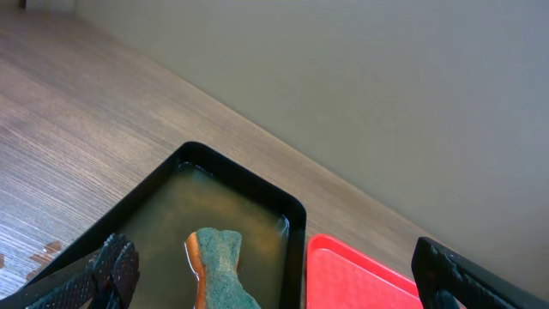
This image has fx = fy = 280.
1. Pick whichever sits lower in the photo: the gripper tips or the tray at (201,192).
The gripper tips.
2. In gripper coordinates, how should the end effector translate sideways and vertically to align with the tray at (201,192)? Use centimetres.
9.3cm left / 12.6cm down.
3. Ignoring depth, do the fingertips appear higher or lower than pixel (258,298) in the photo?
Higher.
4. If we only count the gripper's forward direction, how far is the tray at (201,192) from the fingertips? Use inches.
8.9in.
